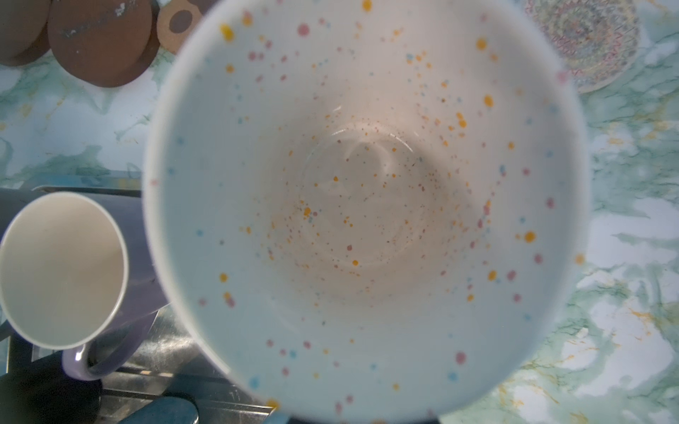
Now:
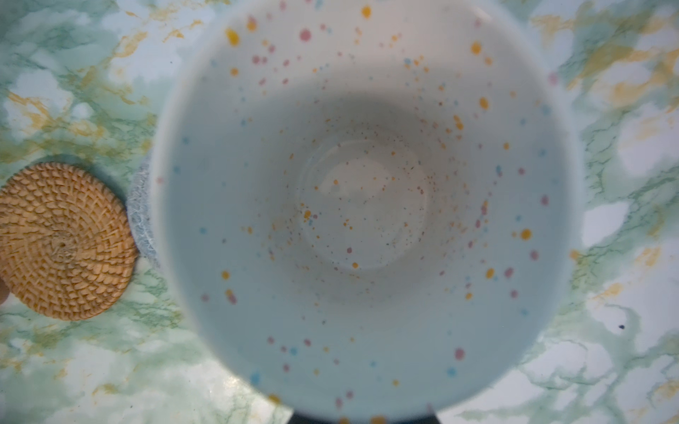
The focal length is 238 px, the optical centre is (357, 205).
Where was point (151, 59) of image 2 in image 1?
out of view
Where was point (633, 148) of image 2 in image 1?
out of view
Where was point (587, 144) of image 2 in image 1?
out of view
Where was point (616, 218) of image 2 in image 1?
out of view
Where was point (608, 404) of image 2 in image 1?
out of view
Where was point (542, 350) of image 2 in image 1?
out of view
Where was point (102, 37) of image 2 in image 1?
out of view
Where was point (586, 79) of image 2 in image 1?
out of view
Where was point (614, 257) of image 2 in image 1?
out of view
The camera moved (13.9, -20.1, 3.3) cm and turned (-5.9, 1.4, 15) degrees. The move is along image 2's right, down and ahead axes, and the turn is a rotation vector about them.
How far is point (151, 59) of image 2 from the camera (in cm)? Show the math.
In image 1: out of view, so can't triangulate
Estimated depth ≈ 16.1 cm
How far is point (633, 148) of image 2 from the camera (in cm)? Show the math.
In image 1: out of view, so can't triangulate
Estimated depth ≈ 15.7 cm
